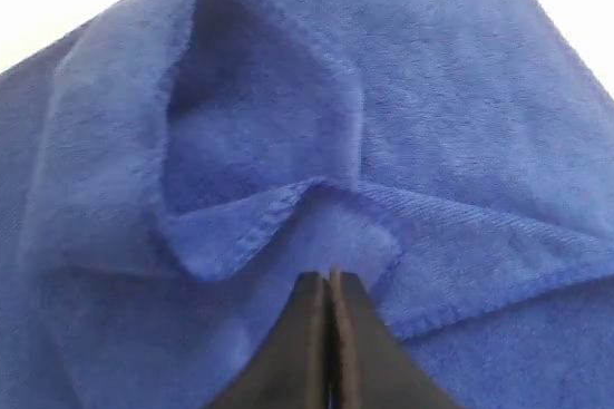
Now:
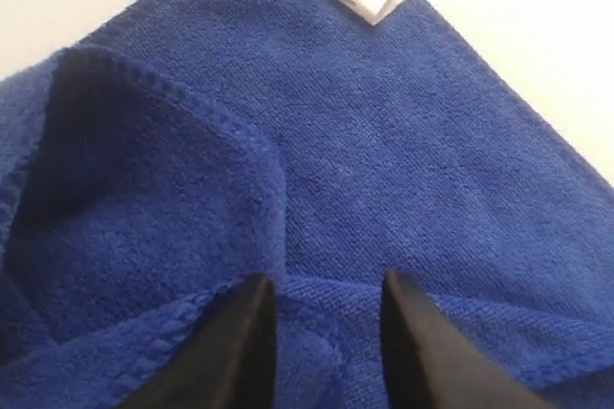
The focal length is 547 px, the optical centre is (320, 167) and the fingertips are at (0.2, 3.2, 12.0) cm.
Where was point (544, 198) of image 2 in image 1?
[578, 135]
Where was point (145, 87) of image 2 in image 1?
[253, 6]
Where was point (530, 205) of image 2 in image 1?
[566, 140]
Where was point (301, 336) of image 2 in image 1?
[369, 228]
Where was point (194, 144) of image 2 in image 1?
[289, 61]
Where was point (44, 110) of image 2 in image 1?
[191, 18]
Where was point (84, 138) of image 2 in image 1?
[202, 46]
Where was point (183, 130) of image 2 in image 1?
[280, 48]
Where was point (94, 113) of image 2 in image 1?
[212, 25]
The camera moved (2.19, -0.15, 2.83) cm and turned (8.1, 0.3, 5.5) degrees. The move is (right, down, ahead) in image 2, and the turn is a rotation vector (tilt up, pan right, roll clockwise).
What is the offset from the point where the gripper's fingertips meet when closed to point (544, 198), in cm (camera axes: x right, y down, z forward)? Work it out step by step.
Same point in image 1: (578, 135)
Lens distortion: small
Corrected for the turn = (578, 135) rotated by (-8.1, -0.3, -5.5) degrees = (574, 188)
Shift in x = 574 - 544 = 30 px
Pixels from centre = 574 - 320 = 254 px
Depth = (focal length * move right - pixels from centre * move ahead) / shift = (547 * 2.19 - 254 * 2.83) / 30 = (1197.93 - 718.82) / 30 = 479.11 / 30 = 16.0 cm
Right of the camera = (x - centre x) * depth / focal length = (544 - 320) * 16.0 / 547 = 6.6 cm
Down from the camera = (y - centre y) * depth / focal length = (198 - 167) * 16.0 / 547 = 0.9 cm
From the fingertips = (right, down, depth) - fingertips = (6.6, 0.9, 16.0) - (0.2, 3.2, 12.0) = (6.4, -2.3, 4.0) cm
Between the fingers? no
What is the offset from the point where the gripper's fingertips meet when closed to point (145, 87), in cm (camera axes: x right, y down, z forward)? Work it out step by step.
Same point in image 1: (253, 6)
Lens distortion: small
Corrected for the turn = (253, 6) rotated by (-8.1, -0.3, -5.5) degrees = (241, 94)
Shift in x = 241 - 145 = 96 px
Pixels from centre = 241 - 320 = -79 px
Depth = (focal length * move right - pixels from centre * move ahead) / shift = (547 * 2.19 - (-79) * 2.83) / 96 = (1197.93 - (-223.57)) / 96 = 1421.5 / 96 = 14.8 cm
Right of the camera = (x - centre x) * depth / focal length = (145 - 320) * 14.8 / 547 = -4.7 cm
Down from the camera = (y - centre y) * depth / focal length = (87 - 167) * 14.8 / 547 = -2.2 cm
From the fingertips = (right, down, depth) - fingertips = (-4.7, -2.2, 14.8) - (0.2, 3.2, 12.0) = (-4.9, -5.4, 2.8) cm
Between the fingers? no
